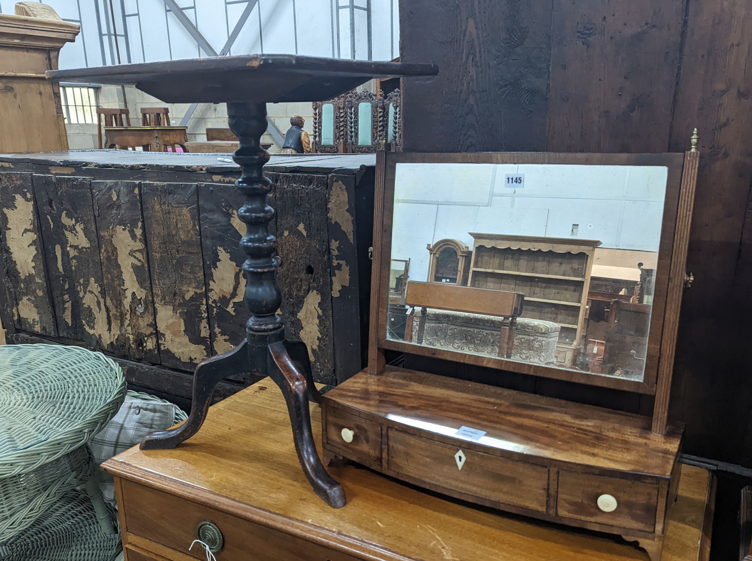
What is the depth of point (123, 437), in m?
1.747
